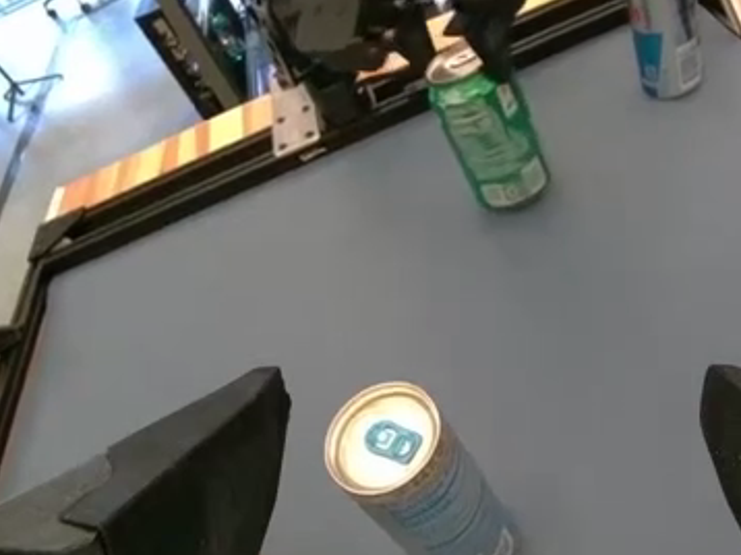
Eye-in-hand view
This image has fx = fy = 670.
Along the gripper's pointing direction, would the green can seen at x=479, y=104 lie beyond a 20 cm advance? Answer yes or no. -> Yes
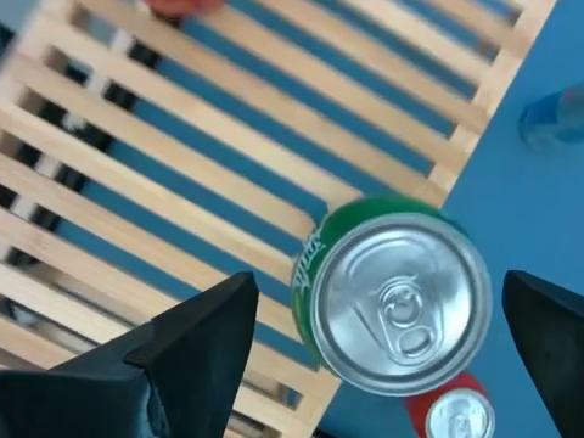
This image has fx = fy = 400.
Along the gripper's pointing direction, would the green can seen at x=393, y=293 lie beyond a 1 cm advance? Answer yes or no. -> Yes
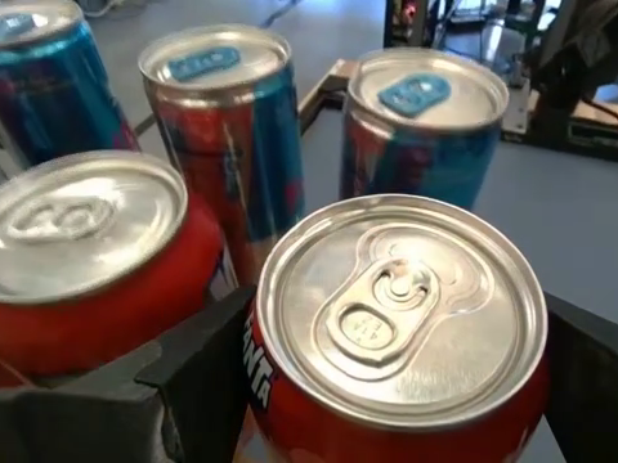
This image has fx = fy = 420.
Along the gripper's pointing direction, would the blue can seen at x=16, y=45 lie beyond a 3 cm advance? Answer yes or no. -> Yes
